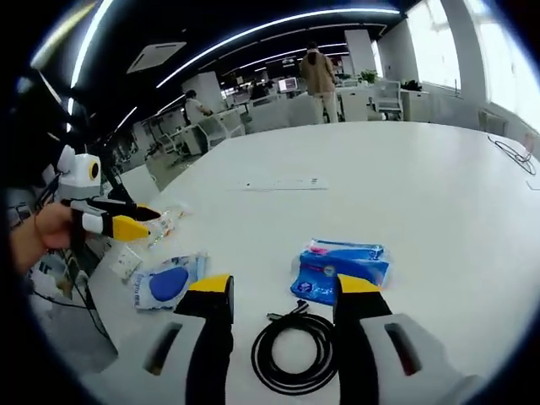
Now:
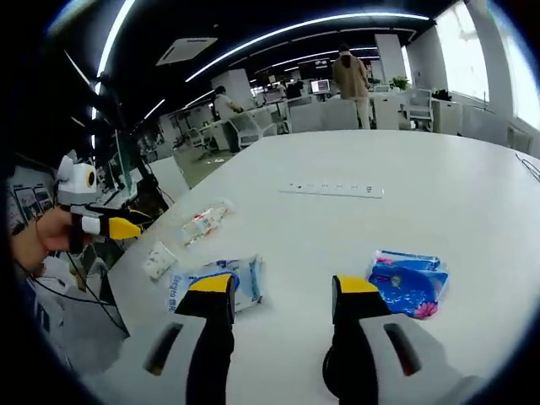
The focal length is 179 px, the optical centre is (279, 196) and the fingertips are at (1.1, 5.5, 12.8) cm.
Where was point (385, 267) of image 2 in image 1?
[313, 256]
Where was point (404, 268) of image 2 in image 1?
[337, 258]
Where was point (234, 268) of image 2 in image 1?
[185, 263]
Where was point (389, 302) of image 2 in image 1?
[324, 293]
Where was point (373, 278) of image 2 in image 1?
[304, 269]
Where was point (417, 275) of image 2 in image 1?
[353, 265]
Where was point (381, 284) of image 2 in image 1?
[315, 275]
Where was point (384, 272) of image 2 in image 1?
[315, 263]
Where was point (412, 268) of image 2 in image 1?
[346, 258]
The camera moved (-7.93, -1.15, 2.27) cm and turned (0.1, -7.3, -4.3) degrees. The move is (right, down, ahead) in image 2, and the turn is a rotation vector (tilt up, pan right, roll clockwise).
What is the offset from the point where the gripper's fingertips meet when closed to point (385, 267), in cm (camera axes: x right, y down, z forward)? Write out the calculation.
Match in image 1: (313, 256)
Lens distortion: too large to triangulate
Depth ≈ 21.0 cm
Right of the camera ≈ 15.2 cm
Down from the camera ≈ 10.1 cm
From the fingertips = (right, down, depth) - fingertips = (15.2, 10.1, 21.0) - (1.1, 5.5, 12.8) = (14.1, 4.6, 8.2) cm
Between the fingers? no
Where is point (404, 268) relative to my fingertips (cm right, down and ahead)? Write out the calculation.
Match in image 1: (337, 258)
Lens distortion: too large to triangulate
Depth ≈ 19.8 cm
Right of the camera ≈ 18.3 cm
Down from the camera ≈ 10.5 cm
From the fingertips = (right, down, depth) - fingertips = (18.3, 10.5, 19.8) - (1.1, 5.5, 12.8) = (17.2, 5.0, 7.0) cm
Between the fingers? no
